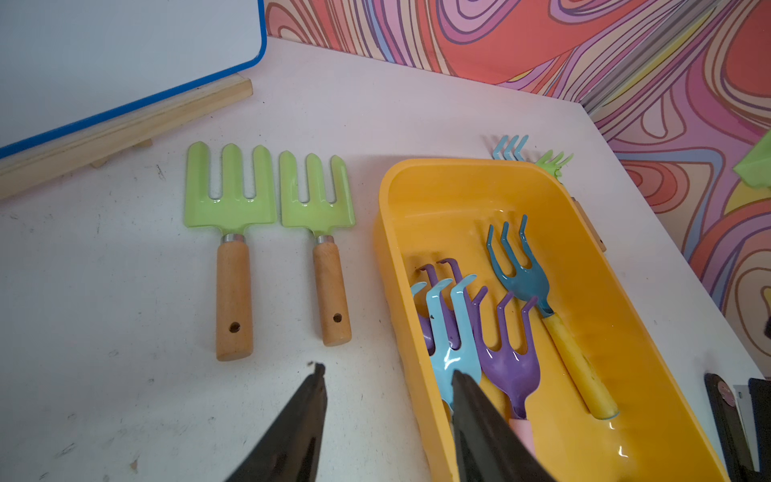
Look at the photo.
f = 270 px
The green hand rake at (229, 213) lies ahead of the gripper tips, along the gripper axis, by 6.0 inches.
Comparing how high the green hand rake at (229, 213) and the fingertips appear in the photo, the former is higher.
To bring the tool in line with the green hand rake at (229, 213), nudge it left.
